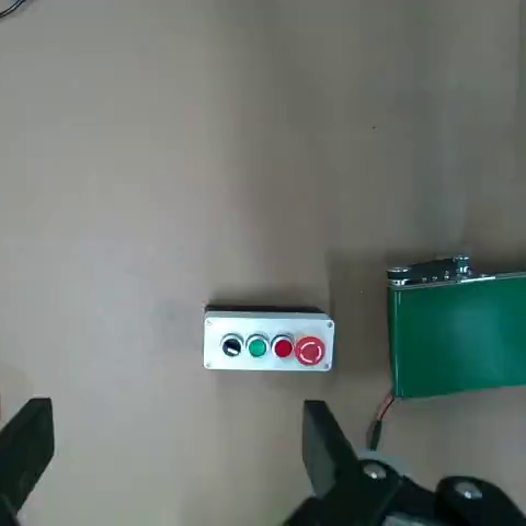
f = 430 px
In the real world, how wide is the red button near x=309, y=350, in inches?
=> 1.5 inches.
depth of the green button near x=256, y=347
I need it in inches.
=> 21.6 inches.
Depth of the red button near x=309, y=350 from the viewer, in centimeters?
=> 54.0 centimeters.
